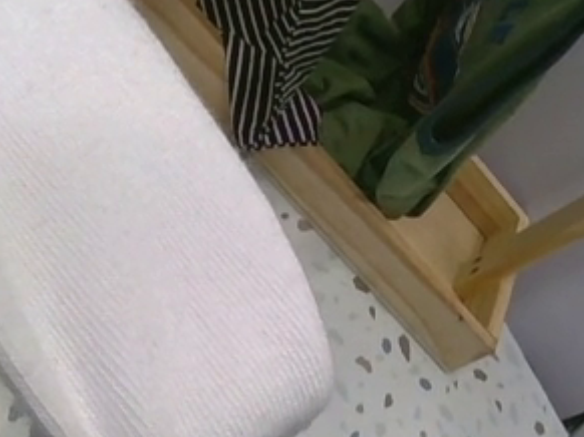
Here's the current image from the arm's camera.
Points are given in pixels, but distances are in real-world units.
Work out how far pixel (544, 411) is from pixel (384, 75).
Answer: about 37.7 centimetres
please estimate depth for pixel (320, 291)
Answer: about 64.9 centimetres
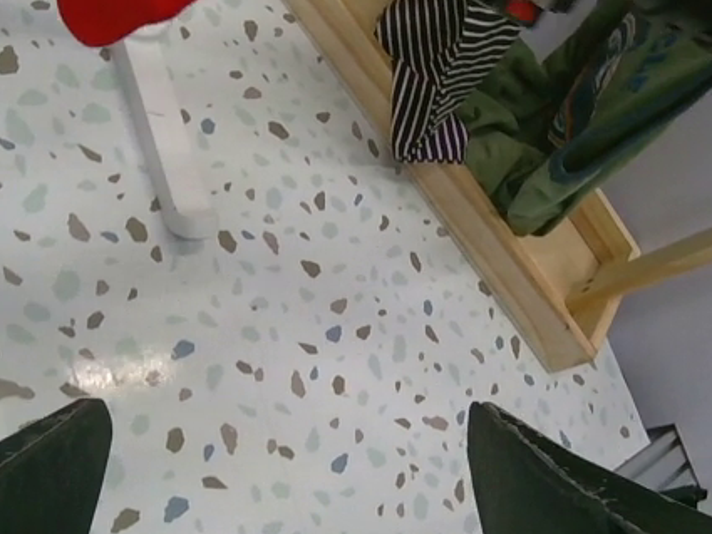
Work out how far pixel (61, 297) is from pixel (304, 300).
Answer: about 18.8 centimetres
please estimate depth for pixel (304, 300)
Answer: about 51.7 centimetres
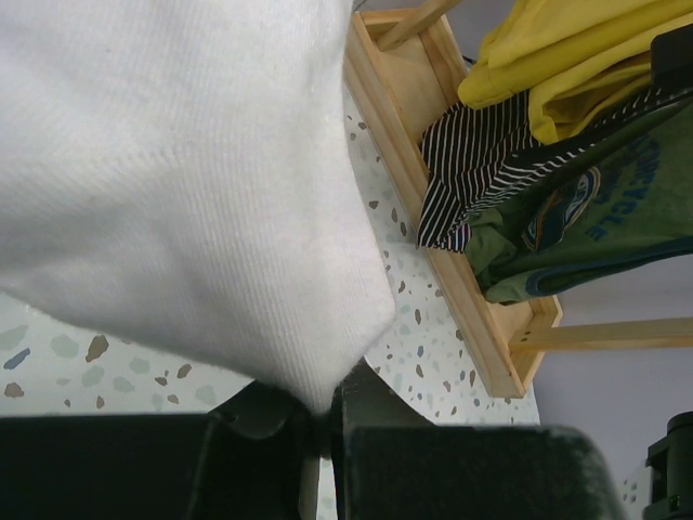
Work out how far pixel (246, 366) is from pixel (115, 59).
Answer: about 6.1 centimetres
please estimate depth for pixel (246, 366)
Answer: about 8.7 centimetres
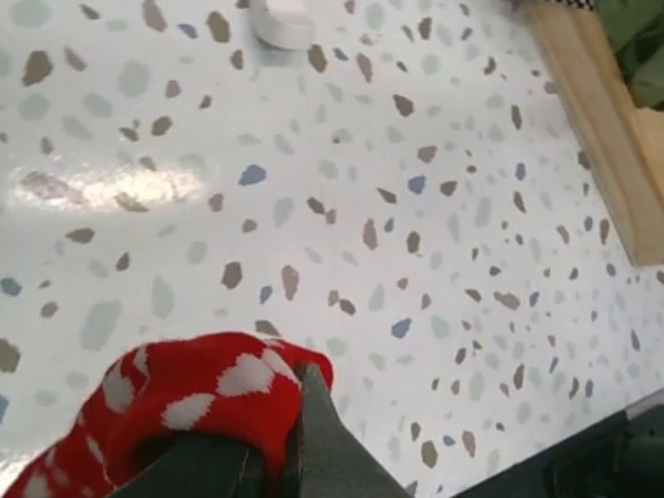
Work out how far pixel (18, 343) is from pixel (21, 395).
Answer: about 2.4 centimetres
please estimate depth for pixel (432, 191)
Answer: about 49.4 centimetres
